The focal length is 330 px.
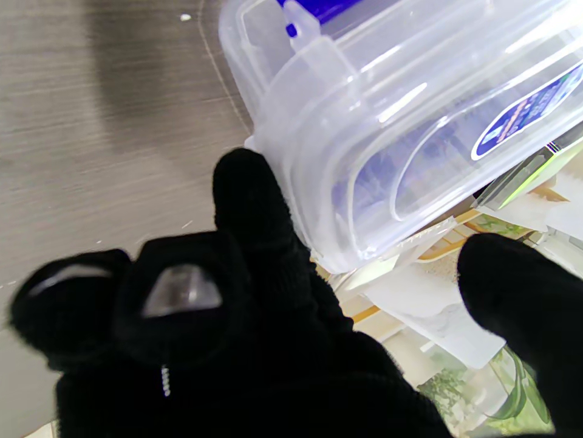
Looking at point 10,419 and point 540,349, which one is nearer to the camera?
point 540,349

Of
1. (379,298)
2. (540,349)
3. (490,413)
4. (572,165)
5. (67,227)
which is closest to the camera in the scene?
(540,349)

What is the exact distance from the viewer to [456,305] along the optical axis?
53.2 cm

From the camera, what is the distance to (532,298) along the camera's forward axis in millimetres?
68

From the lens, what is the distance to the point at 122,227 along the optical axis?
0.562 feet

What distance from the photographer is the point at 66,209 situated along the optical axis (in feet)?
0.47

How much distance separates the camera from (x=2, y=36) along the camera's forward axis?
0.09 m

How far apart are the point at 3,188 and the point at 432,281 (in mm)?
575

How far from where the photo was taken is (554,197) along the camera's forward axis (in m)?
0.81

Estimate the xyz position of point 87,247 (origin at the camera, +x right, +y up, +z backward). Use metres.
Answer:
(-0.107, -0.015, -0.169)

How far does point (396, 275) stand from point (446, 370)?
16.0 cm

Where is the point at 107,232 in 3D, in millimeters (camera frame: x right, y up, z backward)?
(-96, -7, -168)

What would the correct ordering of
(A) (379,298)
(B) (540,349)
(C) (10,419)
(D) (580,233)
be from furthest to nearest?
(D) (580,233), (A) (379,298), (C) (10,419), (B) (540,349)

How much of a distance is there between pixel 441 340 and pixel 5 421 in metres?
0.51

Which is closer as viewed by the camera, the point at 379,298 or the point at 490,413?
the point at 490,413

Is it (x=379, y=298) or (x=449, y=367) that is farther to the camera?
(x=379, y=298)

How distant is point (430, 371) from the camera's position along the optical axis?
1.470ft

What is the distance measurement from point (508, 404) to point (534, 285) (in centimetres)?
47.4

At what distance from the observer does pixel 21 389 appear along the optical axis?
25.5 centimetres

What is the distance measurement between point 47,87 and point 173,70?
0.135ft

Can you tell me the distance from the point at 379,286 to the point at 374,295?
0.02 m

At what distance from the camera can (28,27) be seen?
86 mm

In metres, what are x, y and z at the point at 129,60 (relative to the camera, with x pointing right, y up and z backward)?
(-0.055, 0.053, -0.108)
